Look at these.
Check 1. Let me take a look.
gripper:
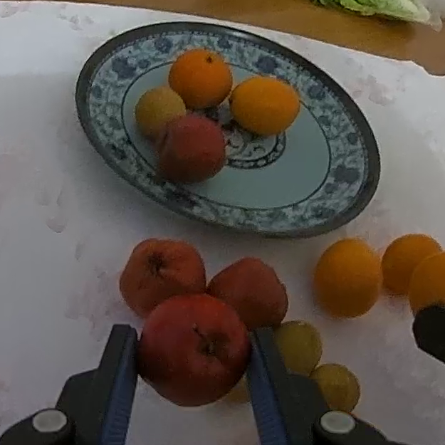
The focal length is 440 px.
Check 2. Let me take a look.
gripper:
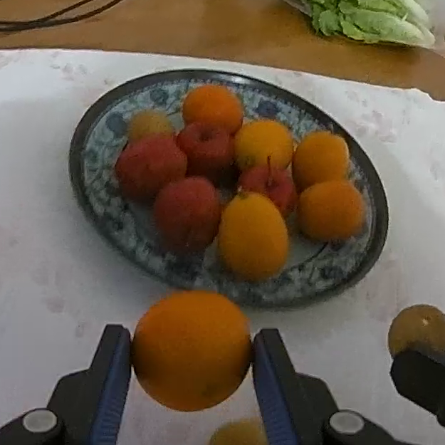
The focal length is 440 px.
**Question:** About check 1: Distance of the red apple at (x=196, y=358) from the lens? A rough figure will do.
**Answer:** The distance between the camera and the red apple at (x=196, y=358) comes out to 4 inches.

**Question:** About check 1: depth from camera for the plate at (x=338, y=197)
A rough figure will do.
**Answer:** The distance between the lens and the plate at (x=338, y=197) is 9 inches.

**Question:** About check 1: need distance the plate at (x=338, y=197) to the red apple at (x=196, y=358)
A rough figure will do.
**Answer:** The plate at (x=338, y=197) and the red apple at (x=196, y=358) are 6 inches apart.

